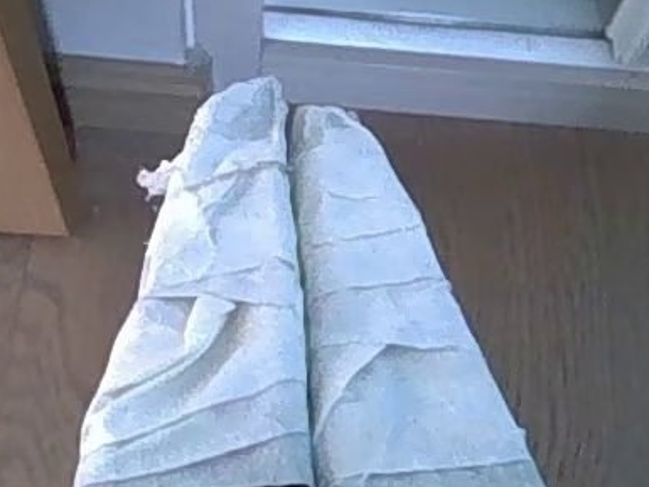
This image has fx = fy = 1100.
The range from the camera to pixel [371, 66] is 0.787 m.
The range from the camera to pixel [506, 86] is 0.801 m.
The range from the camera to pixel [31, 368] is 0.728 m.
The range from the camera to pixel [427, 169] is 0.815 m.
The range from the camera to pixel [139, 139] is 0.800 m.
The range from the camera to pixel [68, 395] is 0.723 m.
